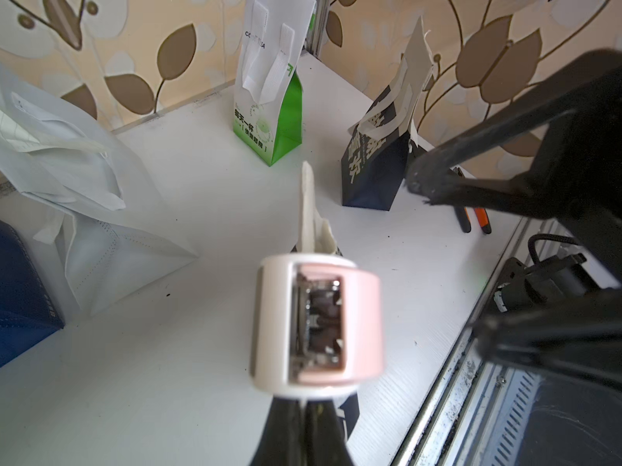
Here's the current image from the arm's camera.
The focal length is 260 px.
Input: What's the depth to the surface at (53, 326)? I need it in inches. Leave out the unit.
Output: 12.8
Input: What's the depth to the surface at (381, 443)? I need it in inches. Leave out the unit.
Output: 13.7
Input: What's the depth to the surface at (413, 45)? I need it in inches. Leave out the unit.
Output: 14.5
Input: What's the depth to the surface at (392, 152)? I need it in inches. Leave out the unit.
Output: 16.2
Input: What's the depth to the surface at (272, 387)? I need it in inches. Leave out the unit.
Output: 3.1
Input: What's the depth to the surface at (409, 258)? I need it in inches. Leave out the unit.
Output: 19.4
